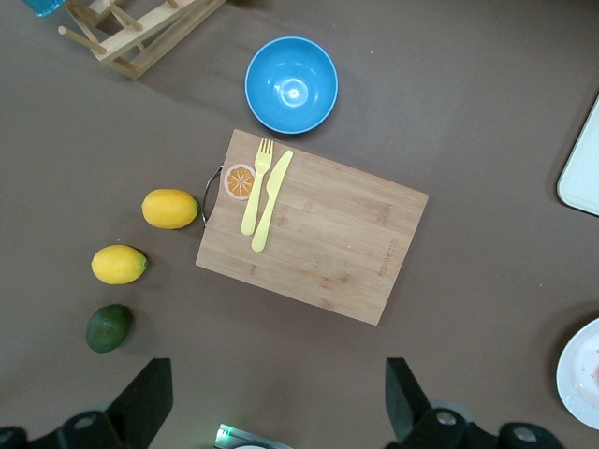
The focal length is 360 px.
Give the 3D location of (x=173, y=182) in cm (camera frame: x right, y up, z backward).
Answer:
(-21.6, 7.6, -60.6)

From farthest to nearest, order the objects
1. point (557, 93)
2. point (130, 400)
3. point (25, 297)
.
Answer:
point (25, 297)
point (557, 93)
point (130, 400)

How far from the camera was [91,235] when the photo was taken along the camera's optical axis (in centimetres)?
62.7

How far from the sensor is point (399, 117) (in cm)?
57.3

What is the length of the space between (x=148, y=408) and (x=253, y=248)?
47.9 cm

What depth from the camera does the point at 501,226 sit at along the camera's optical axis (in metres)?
0.595

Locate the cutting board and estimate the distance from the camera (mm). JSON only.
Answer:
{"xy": [314, 229], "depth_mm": 598}

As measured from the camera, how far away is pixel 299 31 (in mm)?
558

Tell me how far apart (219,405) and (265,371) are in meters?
0.113

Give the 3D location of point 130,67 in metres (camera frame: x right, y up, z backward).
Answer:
(-0.263, 0.246, -0.551)

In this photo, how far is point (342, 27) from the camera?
555 mm

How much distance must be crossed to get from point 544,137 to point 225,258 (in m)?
0.551

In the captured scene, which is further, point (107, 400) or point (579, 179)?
point (107, 400)

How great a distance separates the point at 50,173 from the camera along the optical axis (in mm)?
612

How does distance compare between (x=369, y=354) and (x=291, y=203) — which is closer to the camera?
(x=291, y=203)

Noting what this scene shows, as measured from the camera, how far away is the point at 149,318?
64.8 cm

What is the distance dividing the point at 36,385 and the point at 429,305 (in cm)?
74.4

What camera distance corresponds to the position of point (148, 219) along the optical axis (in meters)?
0.570
